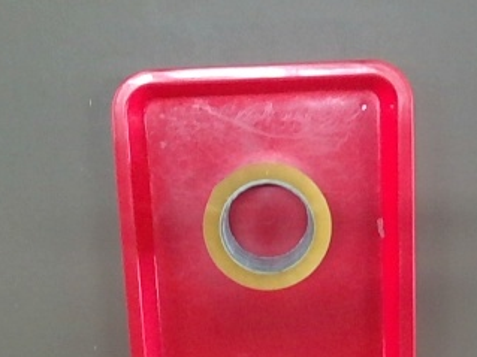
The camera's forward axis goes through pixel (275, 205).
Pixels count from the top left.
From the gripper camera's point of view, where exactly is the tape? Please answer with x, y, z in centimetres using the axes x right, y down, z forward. (-4.9, 2.8, 51.4)
